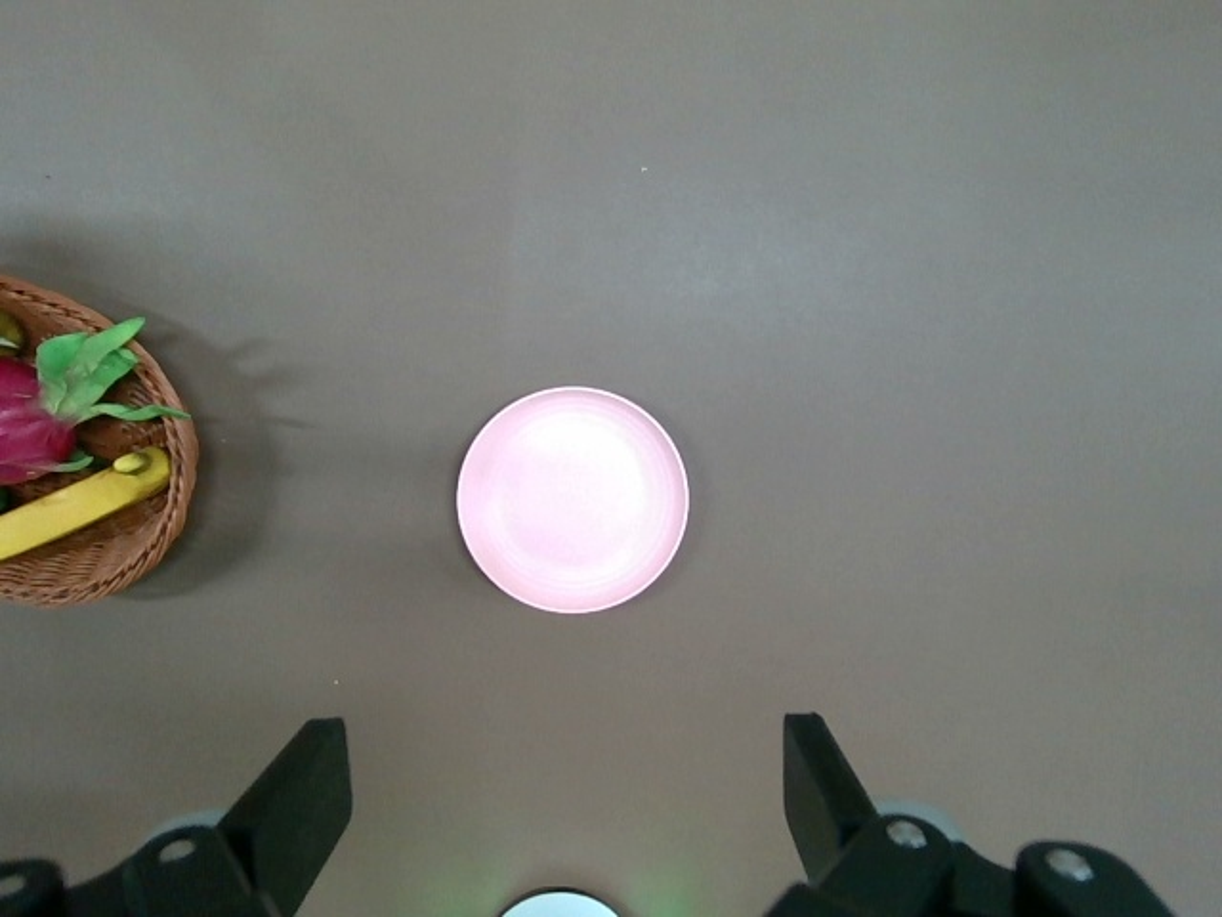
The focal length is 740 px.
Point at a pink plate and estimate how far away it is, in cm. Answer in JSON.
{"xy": [571, 501], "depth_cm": 64.5}
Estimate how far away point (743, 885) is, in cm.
71.5
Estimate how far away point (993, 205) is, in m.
0.631
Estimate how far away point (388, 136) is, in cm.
60.5
